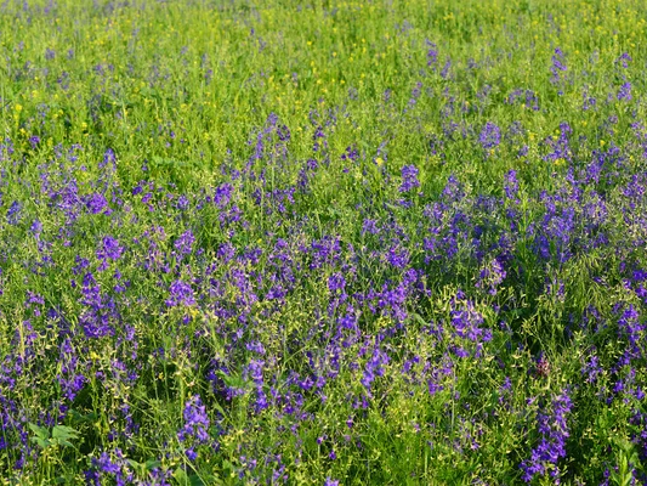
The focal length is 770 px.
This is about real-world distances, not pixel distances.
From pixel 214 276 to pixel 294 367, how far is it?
2.02 feet

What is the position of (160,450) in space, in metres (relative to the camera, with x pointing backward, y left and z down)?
(-2.22, 0.47, 0.60)

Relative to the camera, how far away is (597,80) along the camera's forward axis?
6.27 m

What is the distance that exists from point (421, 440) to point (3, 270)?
2126 mm

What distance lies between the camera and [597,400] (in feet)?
8.86

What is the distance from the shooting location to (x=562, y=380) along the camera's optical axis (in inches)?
97.6

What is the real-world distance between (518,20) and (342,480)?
737 centimetres

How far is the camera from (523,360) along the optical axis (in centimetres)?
294

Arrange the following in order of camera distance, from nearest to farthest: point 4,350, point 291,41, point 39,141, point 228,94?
point 4,350, point 39,141, point 228,94, point 291,41

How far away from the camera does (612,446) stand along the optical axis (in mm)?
2520

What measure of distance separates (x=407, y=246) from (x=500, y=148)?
5.21 feet

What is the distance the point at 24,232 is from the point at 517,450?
2.61 m

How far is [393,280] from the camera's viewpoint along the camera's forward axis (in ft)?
10.9

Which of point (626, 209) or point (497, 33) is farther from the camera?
point (497, 33)

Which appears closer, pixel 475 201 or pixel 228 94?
pixel 475 201

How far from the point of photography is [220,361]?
2.67m

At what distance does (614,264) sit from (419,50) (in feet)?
15.0

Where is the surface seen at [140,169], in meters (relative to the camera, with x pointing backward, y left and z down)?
(-4.83, 1.16, -0.46)

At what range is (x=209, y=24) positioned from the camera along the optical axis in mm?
8591

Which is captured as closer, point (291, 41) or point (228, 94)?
point (228, 94)

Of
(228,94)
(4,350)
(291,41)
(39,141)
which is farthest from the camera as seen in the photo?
(291,41)

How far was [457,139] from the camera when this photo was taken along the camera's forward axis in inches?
208

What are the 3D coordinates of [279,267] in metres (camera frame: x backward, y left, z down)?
(-3.38, 0.19, 0.11)
